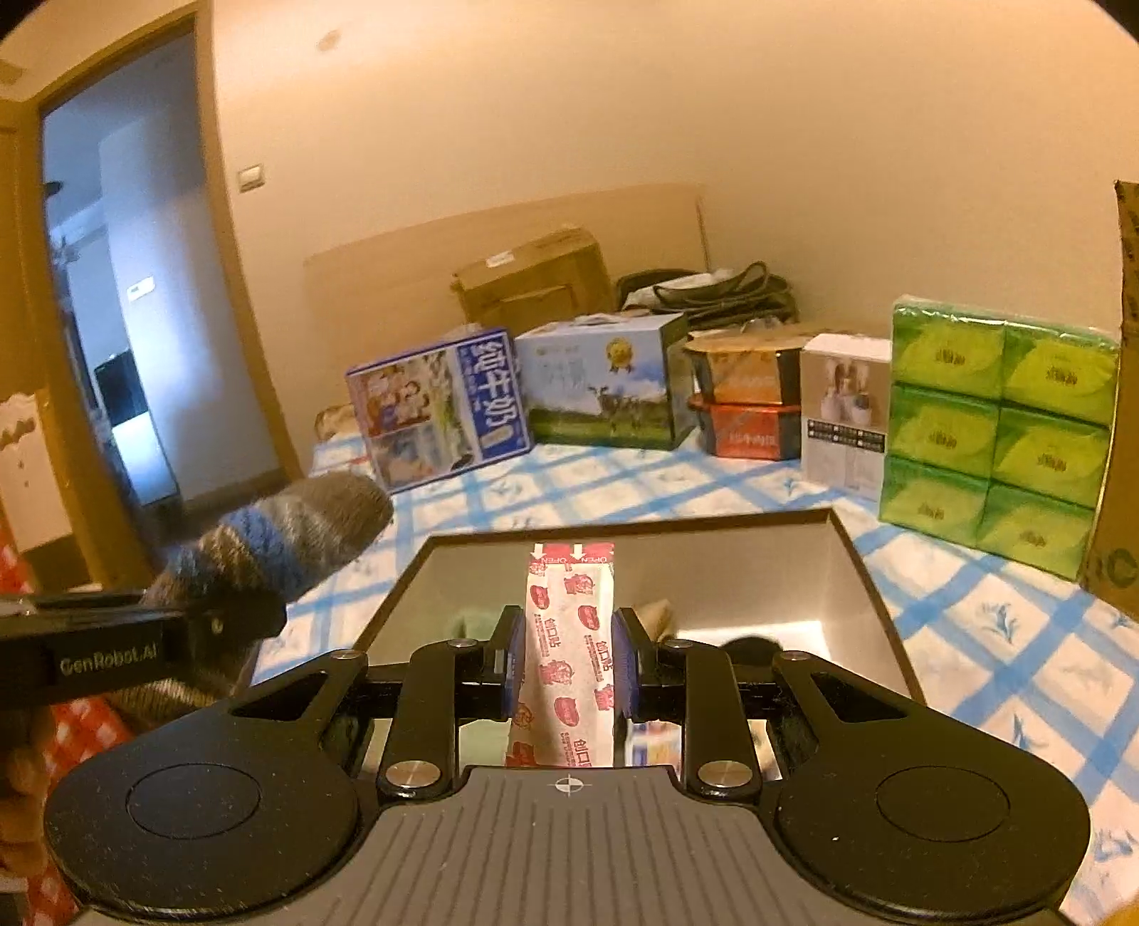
> What is the position of the red-and-white packet in metres, measured from the camera along the axes x right, y down, z forward?
(-0.002, 0.064, 0.141)
